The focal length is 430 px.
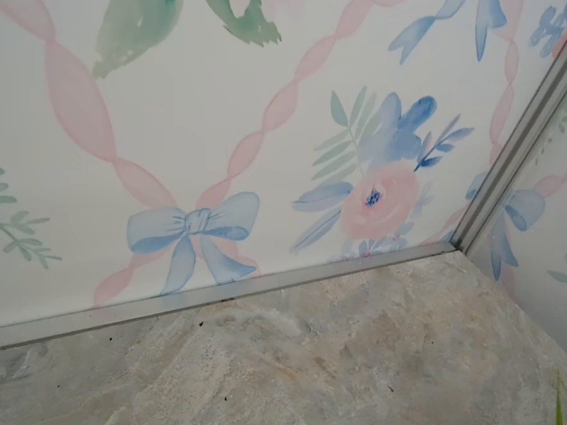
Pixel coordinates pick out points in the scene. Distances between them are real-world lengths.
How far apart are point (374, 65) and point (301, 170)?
12.7cm

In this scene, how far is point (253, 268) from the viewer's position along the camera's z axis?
528 millimetres

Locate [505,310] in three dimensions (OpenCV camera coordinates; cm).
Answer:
(32.2, 13.5, 60.1)

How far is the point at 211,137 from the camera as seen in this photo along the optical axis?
0.405m

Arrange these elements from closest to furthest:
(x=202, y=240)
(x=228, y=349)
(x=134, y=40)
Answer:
(x=134, y=40)
(x=228, y=349)
(x=202, y=240)

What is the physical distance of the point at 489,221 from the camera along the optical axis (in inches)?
28.17

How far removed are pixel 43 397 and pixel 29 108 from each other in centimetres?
20.8

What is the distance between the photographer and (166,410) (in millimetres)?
357

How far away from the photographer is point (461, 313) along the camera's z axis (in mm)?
570

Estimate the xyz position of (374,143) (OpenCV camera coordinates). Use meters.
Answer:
(0.109, -0.074, 0.518)

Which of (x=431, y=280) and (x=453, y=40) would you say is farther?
(x=431, y=280)

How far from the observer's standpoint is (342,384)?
1.393ft

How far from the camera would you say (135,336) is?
40.7 centimetres

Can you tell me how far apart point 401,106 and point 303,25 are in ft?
0.555

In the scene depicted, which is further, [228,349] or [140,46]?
[228,349]

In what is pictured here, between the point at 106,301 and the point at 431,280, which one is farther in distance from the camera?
the point at 431,280

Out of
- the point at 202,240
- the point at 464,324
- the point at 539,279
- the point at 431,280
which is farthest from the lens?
the point at 539,279

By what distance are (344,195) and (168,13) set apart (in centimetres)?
29.0

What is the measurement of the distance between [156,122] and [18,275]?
0.569 feet

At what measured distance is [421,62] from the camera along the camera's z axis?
19.00 inches

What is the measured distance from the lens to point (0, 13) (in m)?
0.285

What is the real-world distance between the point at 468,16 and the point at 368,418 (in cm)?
41.3

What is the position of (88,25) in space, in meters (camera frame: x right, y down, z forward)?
(-0.132, -0.118, 0.311)
